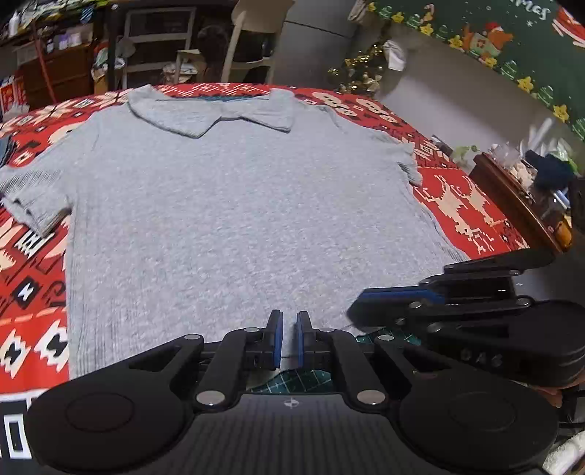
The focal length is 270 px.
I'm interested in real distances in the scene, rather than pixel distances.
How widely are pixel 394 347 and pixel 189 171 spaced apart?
234 millimetres

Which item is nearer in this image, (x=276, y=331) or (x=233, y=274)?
(x=276, y=331)

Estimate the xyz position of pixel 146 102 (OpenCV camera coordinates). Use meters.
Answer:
(-0.208, -0.218, 0.303)

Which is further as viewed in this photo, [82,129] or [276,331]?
[82,129]

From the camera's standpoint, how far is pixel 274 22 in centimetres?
83.1

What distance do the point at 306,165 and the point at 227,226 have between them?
0.440 feet

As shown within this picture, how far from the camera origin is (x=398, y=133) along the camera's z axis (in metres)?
0.49

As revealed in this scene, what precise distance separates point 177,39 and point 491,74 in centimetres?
178.8

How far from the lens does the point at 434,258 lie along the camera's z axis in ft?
0.83

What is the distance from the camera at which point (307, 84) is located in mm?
1557

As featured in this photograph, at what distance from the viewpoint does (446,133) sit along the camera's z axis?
3.703 feet

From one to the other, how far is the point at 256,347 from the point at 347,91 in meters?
1.67

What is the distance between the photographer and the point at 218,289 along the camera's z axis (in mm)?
174

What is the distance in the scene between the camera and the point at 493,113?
2.798 feet

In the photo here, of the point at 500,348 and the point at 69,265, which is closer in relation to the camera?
the point at 500,348

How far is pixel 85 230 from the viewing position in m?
0.17

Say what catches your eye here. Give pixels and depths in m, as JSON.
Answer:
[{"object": "grey ribbed collared shirt", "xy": [234, 219], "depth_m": 0.218}, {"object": "red patterned cloth", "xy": [471, 208], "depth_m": 0.376}]

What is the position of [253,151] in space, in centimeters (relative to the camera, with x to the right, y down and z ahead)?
(-4.3, -11.6, 28.8)
